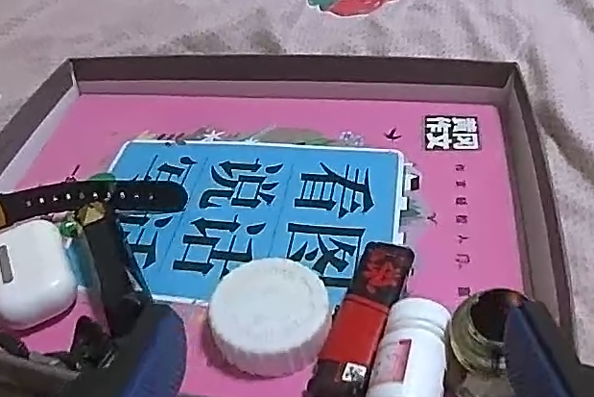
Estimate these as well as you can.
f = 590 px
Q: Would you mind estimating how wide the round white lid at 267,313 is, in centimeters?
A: 4.8 centimetres.
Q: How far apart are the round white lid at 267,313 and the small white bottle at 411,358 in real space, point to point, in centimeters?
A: 6.2 centimetres.
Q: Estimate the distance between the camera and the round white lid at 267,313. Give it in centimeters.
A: 22.5 centimetres.
